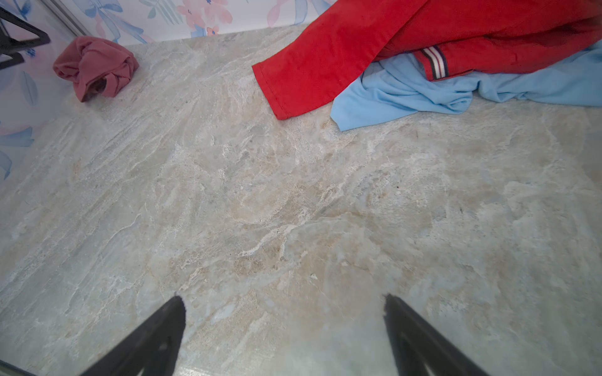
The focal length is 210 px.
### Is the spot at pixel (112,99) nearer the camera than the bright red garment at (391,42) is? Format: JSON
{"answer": false}

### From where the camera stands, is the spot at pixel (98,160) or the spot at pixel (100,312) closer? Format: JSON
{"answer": "spot at pixel (100,312)"}

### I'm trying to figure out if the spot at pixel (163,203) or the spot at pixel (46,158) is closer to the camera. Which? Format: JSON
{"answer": "spot at pixel (163,203)"}

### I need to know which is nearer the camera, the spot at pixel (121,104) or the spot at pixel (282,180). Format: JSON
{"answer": "spot at pixel (282,180)"}

